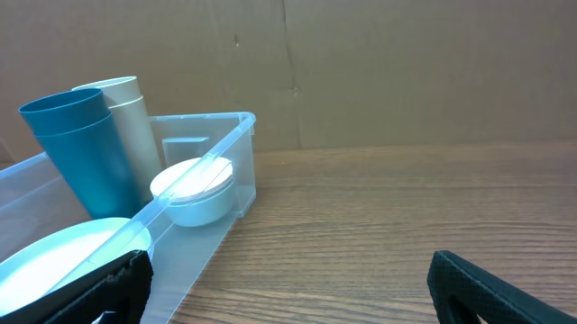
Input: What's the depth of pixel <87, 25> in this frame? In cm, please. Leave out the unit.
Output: 60.4
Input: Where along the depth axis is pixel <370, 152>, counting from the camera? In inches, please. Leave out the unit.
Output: 23.1
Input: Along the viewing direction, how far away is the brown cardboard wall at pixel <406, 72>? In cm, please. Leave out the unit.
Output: 54.0
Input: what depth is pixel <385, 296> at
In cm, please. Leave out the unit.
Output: 28.9
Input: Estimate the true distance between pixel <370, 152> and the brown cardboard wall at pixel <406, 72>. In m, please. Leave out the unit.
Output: 0.164
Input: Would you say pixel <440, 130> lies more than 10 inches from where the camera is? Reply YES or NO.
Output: YES.
